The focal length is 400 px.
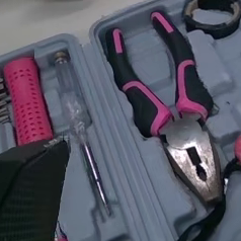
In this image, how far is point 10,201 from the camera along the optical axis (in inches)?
2.73

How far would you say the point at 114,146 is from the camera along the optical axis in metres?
0.239

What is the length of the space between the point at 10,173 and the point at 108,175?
159 millimetres

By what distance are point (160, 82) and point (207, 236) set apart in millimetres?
108

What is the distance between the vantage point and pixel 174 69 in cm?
26.9

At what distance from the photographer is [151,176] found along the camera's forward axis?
0.224 m

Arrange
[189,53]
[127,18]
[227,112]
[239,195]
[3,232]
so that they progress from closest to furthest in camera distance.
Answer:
[3,232] < [239,195] < [227,112] < [189,53] < [127,18]

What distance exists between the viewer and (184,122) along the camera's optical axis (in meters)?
0.235

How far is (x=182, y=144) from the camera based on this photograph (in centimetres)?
22.8

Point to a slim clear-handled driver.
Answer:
[81,130]

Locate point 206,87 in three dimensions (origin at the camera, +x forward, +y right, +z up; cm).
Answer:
(24.8, 5.4, 2.1)

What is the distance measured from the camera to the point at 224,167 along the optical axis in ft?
0.725

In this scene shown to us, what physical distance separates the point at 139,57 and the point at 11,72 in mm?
92

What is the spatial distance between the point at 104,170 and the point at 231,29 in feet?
0.440

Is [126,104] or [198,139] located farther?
[126,104]

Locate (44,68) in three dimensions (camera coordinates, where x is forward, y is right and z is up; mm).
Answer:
(301, -56, 39)

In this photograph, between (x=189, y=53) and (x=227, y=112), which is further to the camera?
(x=189, y=53)

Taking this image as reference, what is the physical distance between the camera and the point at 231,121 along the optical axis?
0.232m
